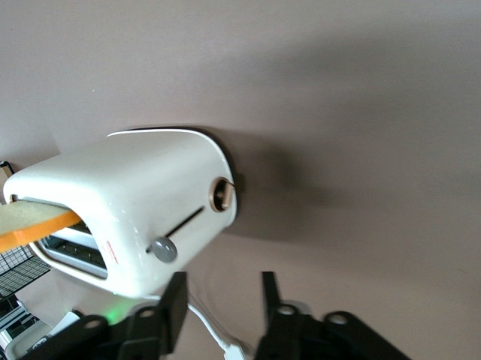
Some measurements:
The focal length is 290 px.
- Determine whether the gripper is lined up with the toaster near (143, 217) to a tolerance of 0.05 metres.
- No
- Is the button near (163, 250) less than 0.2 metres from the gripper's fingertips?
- Yes
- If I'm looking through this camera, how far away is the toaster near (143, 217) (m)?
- About 0.241 metres
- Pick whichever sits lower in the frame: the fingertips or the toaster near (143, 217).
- The fingertips
